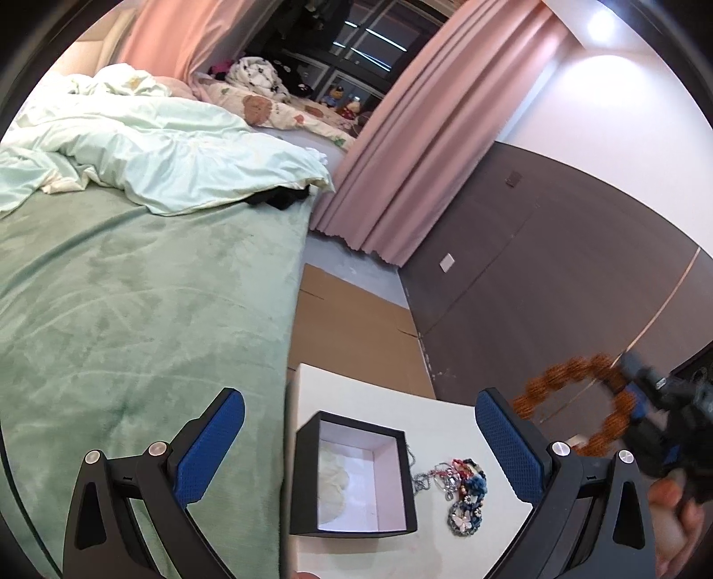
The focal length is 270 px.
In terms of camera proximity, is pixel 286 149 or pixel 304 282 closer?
pixel 286 149

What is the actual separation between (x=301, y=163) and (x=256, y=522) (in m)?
0.767

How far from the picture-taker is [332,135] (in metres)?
1.342

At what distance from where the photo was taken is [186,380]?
0.761 ft

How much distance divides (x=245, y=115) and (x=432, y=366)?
1711 mm

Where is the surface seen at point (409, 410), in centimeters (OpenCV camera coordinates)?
(7.6, 15.0, 38.3)

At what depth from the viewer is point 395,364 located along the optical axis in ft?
3.818

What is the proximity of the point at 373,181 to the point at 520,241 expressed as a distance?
2.833ft

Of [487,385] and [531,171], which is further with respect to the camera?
[531,171]

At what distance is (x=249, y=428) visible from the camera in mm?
241

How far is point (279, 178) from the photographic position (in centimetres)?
60.1

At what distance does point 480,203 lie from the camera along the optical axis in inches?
52.88

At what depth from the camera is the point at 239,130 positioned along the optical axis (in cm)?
81.7

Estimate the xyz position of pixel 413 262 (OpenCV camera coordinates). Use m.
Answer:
(0.361, -0.315, 1.766)

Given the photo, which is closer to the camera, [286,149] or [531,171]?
[286,149]

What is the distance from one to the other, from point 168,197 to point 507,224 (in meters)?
1.295

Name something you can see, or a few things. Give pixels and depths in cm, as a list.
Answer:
- green-covered bed (134, 312): 23.9 cm
- white table (357, 392): 35.5 cm
- open black square box (354, 481): 25.5 cm

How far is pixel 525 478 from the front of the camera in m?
0.061
